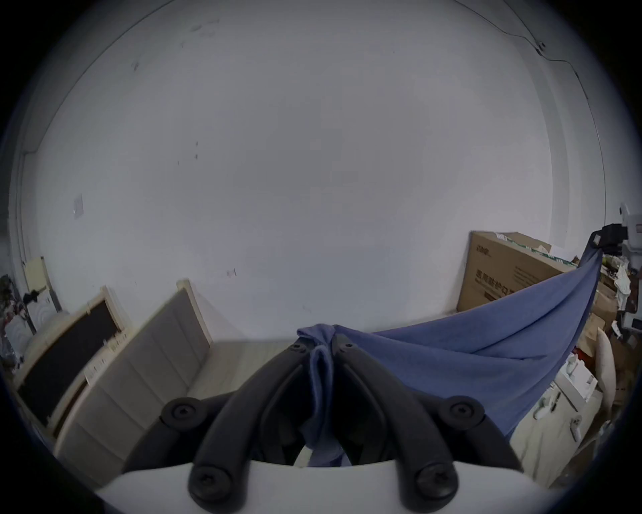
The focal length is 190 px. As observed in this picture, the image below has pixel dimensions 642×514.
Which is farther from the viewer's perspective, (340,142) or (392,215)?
(392,215)

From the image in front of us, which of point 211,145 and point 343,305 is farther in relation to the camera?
point 343,305

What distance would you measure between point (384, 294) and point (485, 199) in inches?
31.47

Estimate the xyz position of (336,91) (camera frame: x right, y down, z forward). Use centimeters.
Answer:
(6.3, -69.1, 59.0)

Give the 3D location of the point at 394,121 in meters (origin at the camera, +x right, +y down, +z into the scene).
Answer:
(0.314, -0.586, 0.644)

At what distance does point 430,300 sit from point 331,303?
569mm

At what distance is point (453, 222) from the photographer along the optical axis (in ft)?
2.663

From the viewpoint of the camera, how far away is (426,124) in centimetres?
64.5

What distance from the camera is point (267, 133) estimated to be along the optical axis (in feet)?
2.098

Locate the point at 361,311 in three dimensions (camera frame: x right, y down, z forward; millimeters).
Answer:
(207, 275, 932)

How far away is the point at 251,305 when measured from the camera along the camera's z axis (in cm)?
88.0

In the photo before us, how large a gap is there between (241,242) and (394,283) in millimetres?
744

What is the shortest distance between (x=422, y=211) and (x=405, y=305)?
49.6 centimetres

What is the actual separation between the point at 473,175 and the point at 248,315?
1384 mm

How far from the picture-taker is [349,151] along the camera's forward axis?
2.257 ft

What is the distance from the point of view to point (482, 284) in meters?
0.762

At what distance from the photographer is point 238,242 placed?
30.69 inches

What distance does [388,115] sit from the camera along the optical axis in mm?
635

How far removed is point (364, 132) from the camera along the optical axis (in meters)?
0.661

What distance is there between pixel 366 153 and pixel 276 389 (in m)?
0.818
